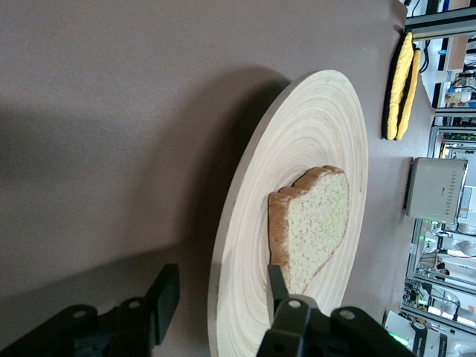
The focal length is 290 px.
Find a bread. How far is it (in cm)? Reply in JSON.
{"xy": [308, 212], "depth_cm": 27.3}
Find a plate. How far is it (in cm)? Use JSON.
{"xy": [313, 126], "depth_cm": 27.3}
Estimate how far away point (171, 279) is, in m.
0.144
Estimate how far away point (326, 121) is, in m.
0.290
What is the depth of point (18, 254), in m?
0.120
